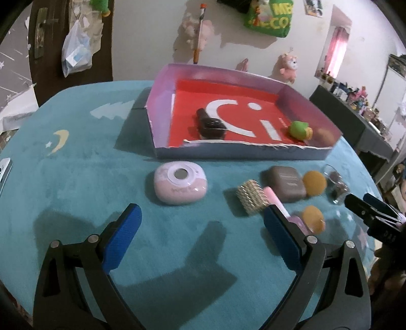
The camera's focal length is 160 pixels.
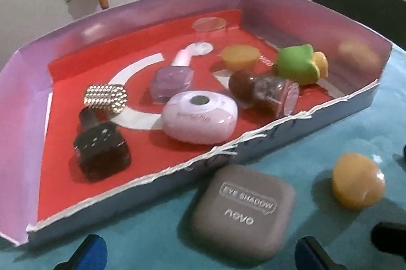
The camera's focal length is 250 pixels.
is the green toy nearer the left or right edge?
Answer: right
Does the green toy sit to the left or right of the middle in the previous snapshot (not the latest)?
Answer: right
